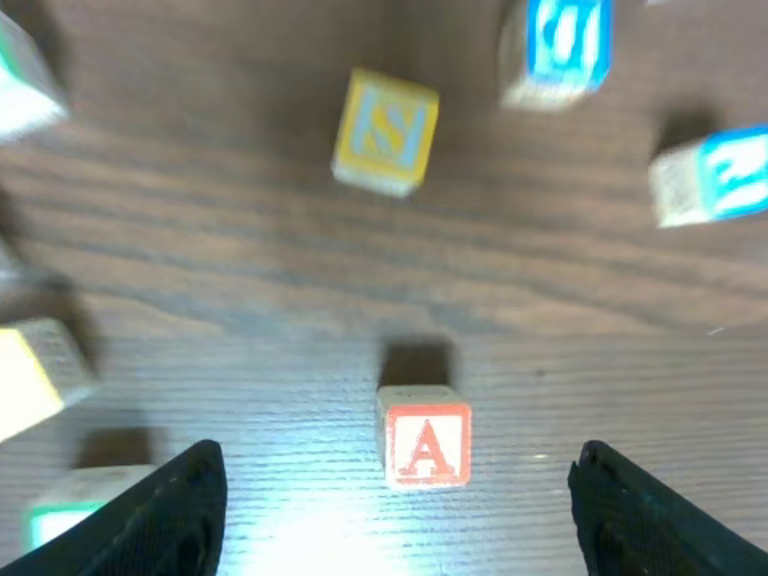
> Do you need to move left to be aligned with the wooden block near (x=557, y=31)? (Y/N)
N
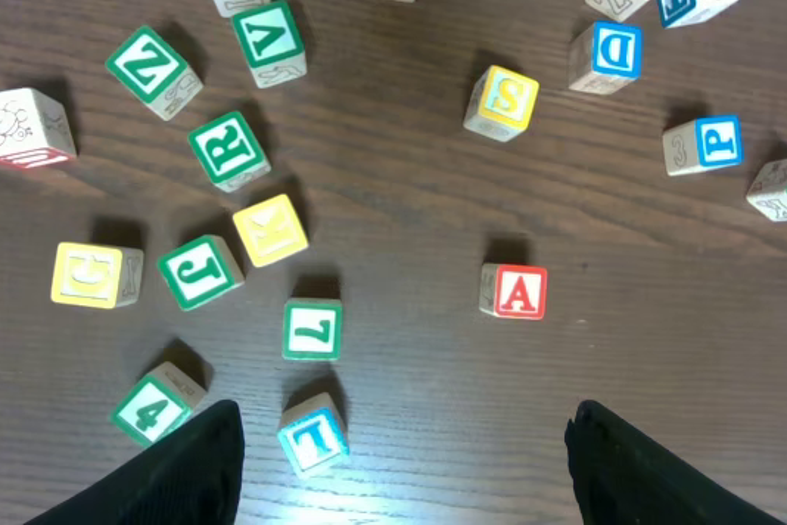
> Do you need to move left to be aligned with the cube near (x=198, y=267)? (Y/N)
Y
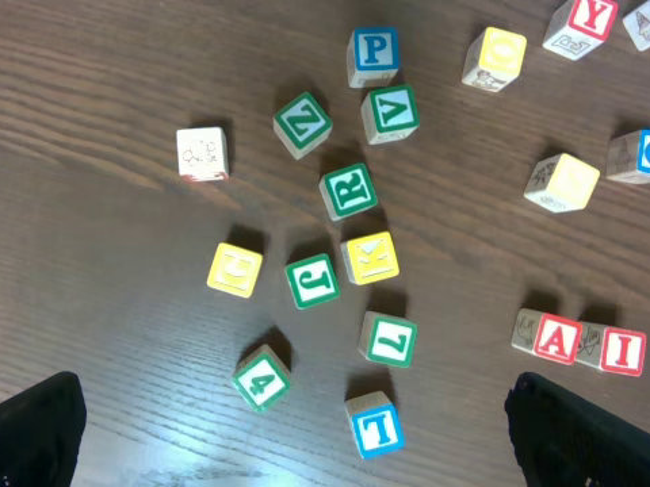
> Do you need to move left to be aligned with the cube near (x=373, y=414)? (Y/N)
N
